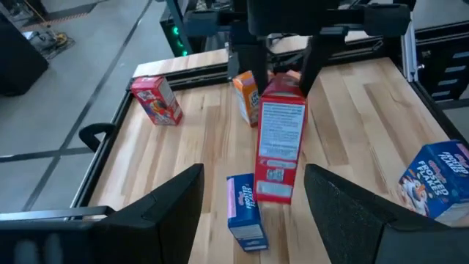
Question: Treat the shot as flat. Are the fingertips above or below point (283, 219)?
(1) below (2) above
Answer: (2) above

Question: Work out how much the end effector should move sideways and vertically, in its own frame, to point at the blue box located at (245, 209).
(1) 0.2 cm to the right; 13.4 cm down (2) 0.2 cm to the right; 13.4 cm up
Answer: (1) 0.2 cm to the right; 13.4 cm down

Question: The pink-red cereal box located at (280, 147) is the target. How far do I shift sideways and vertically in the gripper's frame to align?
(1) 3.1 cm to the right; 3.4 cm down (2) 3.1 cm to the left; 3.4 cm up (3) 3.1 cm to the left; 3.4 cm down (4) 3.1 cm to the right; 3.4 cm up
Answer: (1) 3.1 cm to the right; 3.4 cm down

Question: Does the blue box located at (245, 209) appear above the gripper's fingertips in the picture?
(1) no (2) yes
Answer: (1) no

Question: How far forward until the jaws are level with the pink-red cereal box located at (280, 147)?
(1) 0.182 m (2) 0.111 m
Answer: (2) 0.111 m

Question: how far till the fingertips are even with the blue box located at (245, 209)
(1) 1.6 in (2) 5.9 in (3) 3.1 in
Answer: (2) 5.9 in

